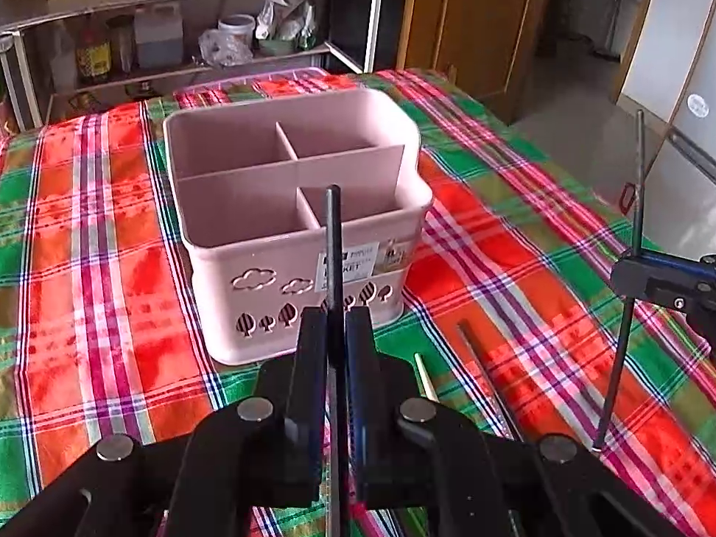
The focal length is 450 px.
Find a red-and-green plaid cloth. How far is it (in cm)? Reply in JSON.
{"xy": [34, 324], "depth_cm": 28.4}
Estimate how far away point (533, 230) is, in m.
0.41
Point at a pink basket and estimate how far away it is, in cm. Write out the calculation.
Location: (252, 171)
Edge pixels: (185, 243), (430, 191)
Apparent size = √((430 − 185)² + (243 − 191)²) = 250 px
Real size ≈ 15.0 cm
Depth = focal length × real size ÷ apparent size = 450 × 15.0 ÷ 250 = 27.0 cm
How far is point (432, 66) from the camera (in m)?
1.53
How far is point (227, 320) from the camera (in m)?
0.27
